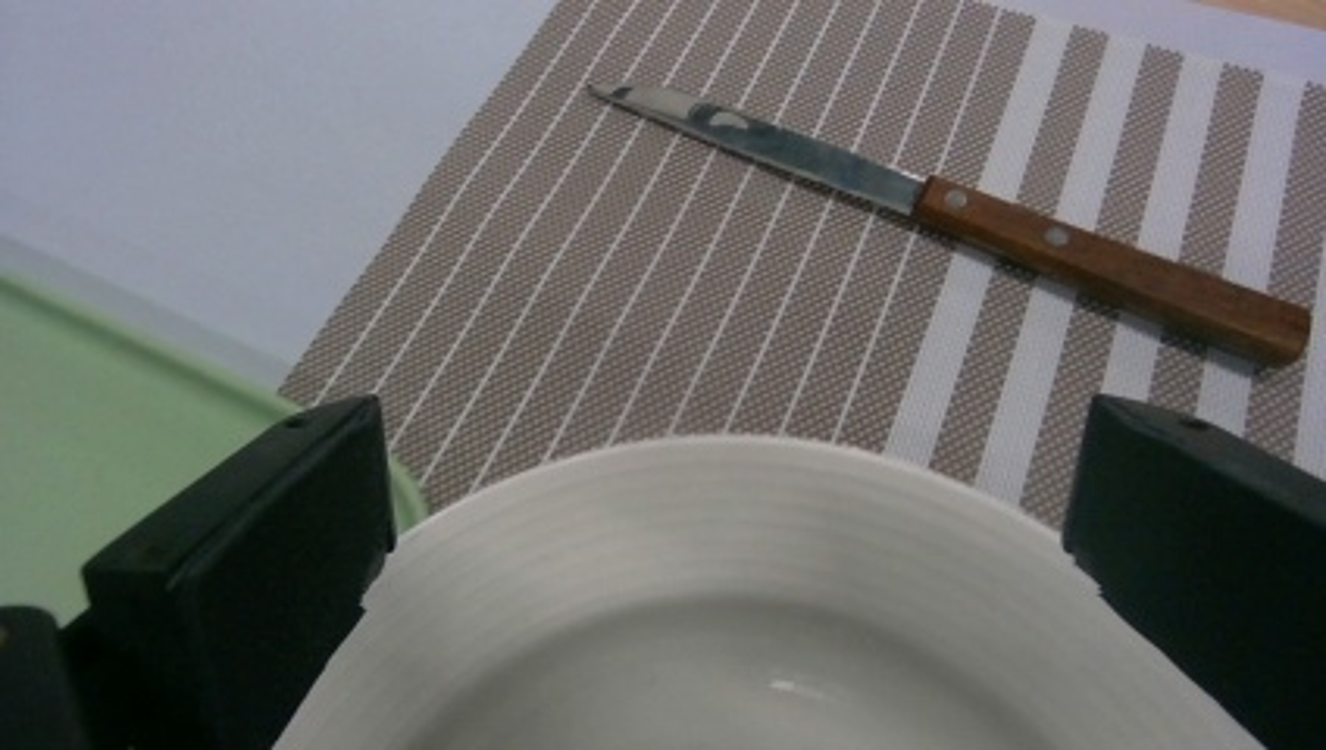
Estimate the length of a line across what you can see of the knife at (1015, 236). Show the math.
Real size ≈ 20.2 cm
Opposite edges: (604, 84), (1305, 344)
Apparent size = √((1305 - 604)² + (344 - 84)²) = 748 px
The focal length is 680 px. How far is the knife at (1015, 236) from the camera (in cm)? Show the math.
Distance = focal length · real size / apparent size = 680 · 20.2 / 748 = 18.4 cm
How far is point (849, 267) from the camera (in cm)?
19.0
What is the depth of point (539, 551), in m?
0.132
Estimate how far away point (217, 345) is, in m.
0.190
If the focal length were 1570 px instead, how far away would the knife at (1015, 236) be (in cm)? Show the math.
Distance = focal length · real size / apparent size = 1570 · 20.2 / 748 = 42.4 cm
